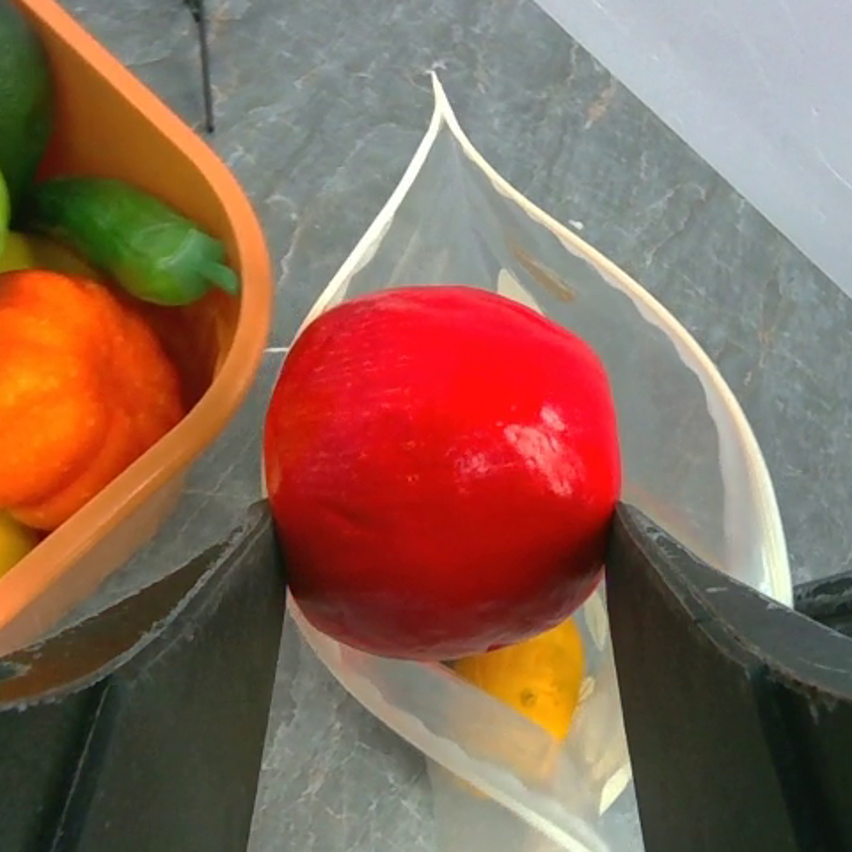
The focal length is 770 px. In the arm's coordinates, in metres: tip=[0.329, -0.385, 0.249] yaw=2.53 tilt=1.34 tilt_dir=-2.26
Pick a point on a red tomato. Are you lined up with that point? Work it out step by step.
Red tomato: pixel (441, 418)
Where the gripper would land if lowered straight down: (445, 524)
Error right in the image ≈ -0.010 m
Error up in the image ≈ 0.009 m
Image right, in the arm's axes = (cos(yaw), sin(yaw)) = (cos(2.53), sin(2.53)) = (-0.819, 0.574)
Image up, in the arm's axes = (-sin(yaw), cos(yaw)) = (-0.574, -0.819)
Move = error right × image right + error up × image up = -0.010 × (-0.819, 0.574) + 0.009 × (-0.574, -0.819) = (0.003, -0.013) m
Target = tip + move = (0.329, -0.385) + (0.003, -0.013) = (0.332, -0.398) m
Length of the move = √(0.003² + (-0.013)²) = 0.013 m
Lined up (within 0.02 m)? 0.013 < 0.02, so yes
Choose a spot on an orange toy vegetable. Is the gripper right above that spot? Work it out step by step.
Orange toy vegetable: pixel (48, 398)
Where the gripper would land if lowered straight down: (445, 524)
Error right in the image ≈ -0.092 m
Error up in the image ≈ 0.054 m
Image right, in the arm's axes = (cos(yaw), sin(yaw)) = (cos(2.53), sin(2.53)) = (-0.819, 0.574)
Image up, in the arm's axes = (-sin(yaw), cos(yaw)) = (-0.574, -0.819)
Move = error right × image right + error up × image up = -0.092 × (-0.819, 0.574) + 0.054 × (-0.574, -0.819) = (0.044, -0.097) m
Target = tip + move = (0.329, -0.385) + (0.044, -0.097) = (0.373, -0.482) m
Length of the move = √(0.044² + (-0.097)²) = 0.107 m
Lined up (within 0.02 m)? 0.107 ≥ 0.02, so no
